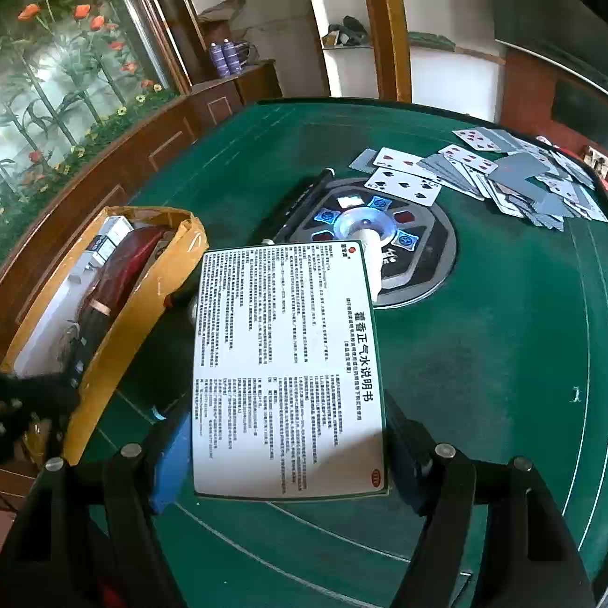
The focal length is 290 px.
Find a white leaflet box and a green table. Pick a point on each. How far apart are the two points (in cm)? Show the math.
White leaflet box: at (287, 374), depth ≈ 10.1 cm
Green table: at (502, 350), depth ≈ 19.1 cm
Difference in the image plane ≈ 17.9 cm
Depth difference = 19.1 - 10.1 = 9.0 cm
Straight-line distance = √(difference in the image plane² + depth difference²) = √(17.9² + 9.0²) = 20.0 cm
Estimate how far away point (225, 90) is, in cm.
110.4
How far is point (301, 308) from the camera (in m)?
0.11
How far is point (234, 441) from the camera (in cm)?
9.3
